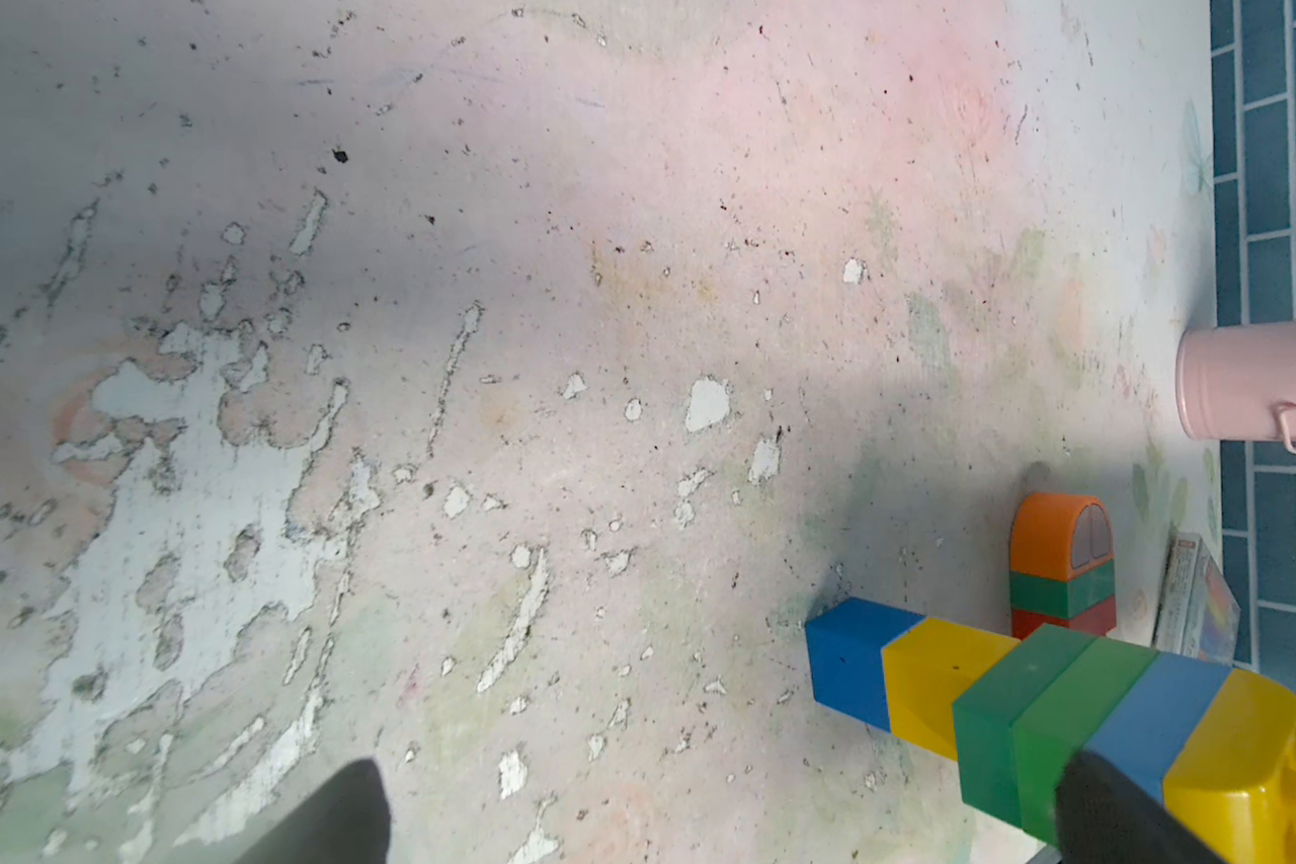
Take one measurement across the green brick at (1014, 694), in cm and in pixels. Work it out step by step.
True size ≈ 6.4 cm
Edges: (970, 805), (1042, 626)
Size in the image = sqrt((1042 - 970)^2 + (805 - 626)^2) = 193 px
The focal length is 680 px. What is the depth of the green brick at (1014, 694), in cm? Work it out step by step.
Distance = focal length * true size / size in the image = 680 * 6.4 / 193 = 22.5 cm
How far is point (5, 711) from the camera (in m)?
0.137
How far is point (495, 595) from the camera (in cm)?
20.0
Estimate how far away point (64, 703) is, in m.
0.142
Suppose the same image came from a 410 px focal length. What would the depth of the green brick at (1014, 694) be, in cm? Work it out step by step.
Distance = focal length * true size / size in the image = 410 * 6.4 / 193 = 13.6 cm
